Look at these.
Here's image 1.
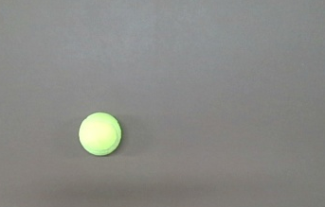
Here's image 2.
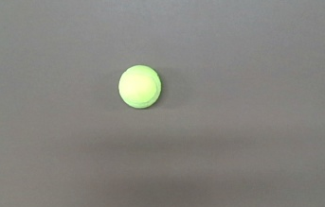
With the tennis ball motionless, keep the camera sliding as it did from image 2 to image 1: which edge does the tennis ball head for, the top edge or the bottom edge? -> the bottom edge
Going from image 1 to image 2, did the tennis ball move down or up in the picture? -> up
